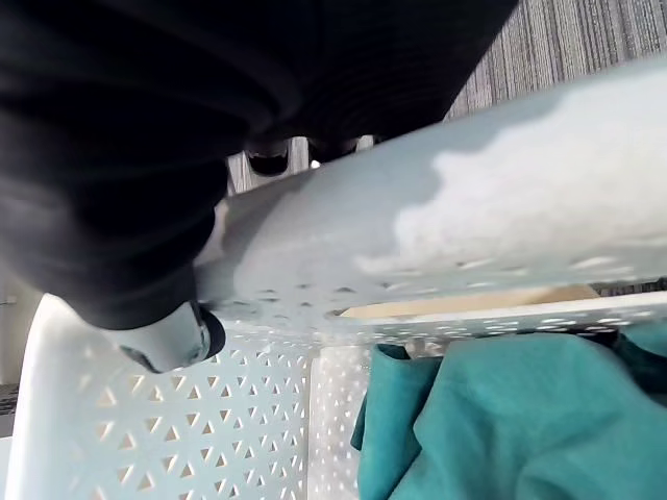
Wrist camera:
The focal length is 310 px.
Which lies at the greater depth: the spot at pixel <296, 443> or the teal garment at pixel <491, 417>? spot at pixel <296, 443>
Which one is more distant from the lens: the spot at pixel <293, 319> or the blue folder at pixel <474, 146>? no blue folder in view
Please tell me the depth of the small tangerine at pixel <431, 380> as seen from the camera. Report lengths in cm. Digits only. no small tangerine in this image
